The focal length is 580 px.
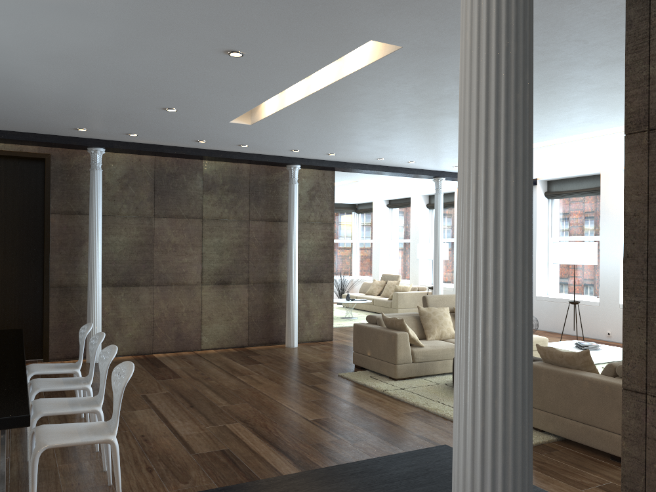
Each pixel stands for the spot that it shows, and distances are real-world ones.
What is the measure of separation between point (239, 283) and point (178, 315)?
1.05m

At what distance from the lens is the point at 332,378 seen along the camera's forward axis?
7054 mm

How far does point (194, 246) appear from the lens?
28.9ft

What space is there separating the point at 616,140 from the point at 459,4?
16.5 feet

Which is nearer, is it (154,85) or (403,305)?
(154,85)

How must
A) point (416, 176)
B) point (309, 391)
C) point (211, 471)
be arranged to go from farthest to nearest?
point (416, 176), point (309, 391), point (211, 471)

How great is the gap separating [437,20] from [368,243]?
14244 millimetres

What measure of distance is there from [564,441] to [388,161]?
221 inches

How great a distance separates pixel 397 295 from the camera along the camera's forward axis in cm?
1332

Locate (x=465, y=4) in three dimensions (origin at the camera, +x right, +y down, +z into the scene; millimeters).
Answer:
(307, -538, 1300)

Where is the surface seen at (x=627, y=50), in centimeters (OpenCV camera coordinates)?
(119, -77, 230)

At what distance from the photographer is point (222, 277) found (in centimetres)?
900

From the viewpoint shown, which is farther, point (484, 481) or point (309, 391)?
point (309, 391)

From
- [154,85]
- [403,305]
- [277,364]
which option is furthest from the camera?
[403,305]

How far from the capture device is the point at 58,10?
3549 millimetres

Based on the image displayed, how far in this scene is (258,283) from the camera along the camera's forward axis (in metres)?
9.29

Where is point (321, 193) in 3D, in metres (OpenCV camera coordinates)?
(-0.12, -0.89, 9.81)

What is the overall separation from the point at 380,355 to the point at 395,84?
11.2 ft

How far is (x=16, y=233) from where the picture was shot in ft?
25.8

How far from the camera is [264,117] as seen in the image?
639cm

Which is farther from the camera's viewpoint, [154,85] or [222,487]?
[154,85]

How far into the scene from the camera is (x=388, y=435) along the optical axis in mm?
4885

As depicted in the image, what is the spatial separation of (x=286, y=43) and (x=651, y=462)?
328cm
